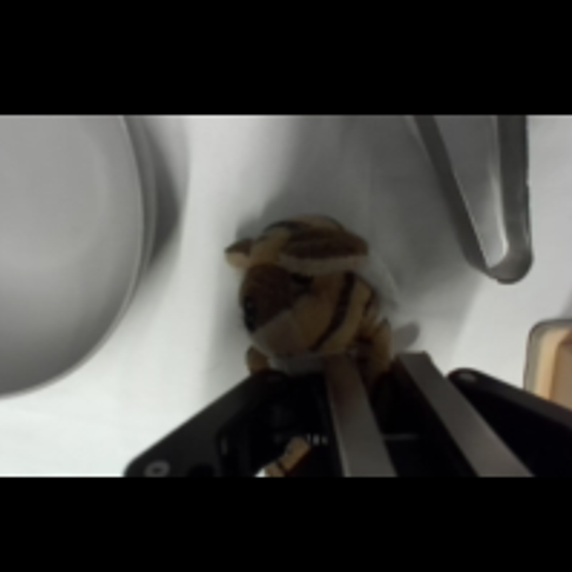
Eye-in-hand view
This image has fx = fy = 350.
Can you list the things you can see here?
I can see a striped plush toy, a round grey dish, a grey metal object with a rounded end, part of a tan object at the right edge, and the gripper's jaws on a white surface.
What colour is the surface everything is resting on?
The surface is white.
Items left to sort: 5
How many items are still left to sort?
5 items
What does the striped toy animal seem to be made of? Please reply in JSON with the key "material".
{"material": "plush fabric"}
Depth reading at point (159, 265)? Use a full sentence.
The distance from the camera to point (159, 265) comes out to 19 cm.
What's the camera's distance to the large grey bowl @ (41, 248)? Use a full sentence.
The large grey bowl @ (41, 248) appears at a camera distance of 18 cm.
